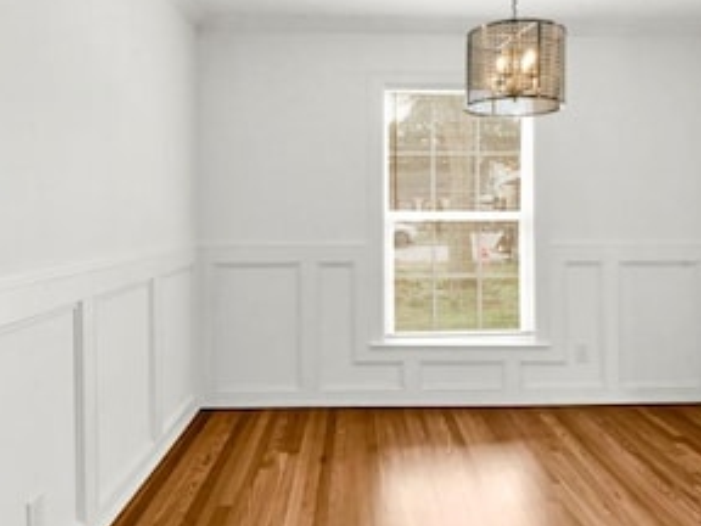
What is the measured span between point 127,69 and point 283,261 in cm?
174

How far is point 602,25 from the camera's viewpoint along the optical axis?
4366mm

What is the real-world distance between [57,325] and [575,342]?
3.22 metres

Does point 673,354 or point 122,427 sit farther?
point 673,354

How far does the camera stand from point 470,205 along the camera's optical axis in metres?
4.57

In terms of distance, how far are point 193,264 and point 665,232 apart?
9.82 feet

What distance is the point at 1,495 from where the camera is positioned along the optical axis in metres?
2.05

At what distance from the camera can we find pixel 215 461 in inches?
142

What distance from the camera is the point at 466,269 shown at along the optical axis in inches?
182

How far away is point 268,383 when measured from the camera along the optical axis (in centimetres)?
454

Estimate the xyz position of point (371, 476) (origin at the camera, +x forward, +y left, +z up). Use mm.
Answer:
(3358, -104, -974)

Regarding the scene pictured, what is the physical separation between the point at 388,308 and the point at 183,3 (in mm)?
2217

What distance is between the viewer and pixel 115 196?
2945mm

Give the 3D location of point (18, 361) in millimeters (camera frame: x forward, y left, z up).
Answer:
(2134, 959, -278)

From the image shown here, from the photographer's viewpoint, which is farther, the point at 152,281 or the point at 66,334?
the point at 152,281

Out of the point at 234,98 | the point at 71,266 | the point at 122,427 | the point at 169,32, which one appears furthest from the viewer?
the point at 234,98

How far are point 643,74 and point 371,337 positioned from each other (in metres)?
2.44

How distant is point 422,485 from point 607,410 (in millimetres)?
1742

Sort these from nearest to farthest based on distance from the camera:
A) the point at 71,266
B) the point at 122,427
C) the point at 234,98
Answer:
the point at 71,266 → the point at 122,427 → the point at 234,98

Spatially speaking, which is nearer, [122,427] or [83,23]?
[83,23]

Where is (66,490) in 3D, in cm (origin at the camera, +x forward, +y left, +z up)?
(251, 95, -76)

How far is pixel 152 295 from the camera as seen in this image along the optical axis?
136 inches

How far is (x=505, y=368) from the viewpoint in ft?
14.8
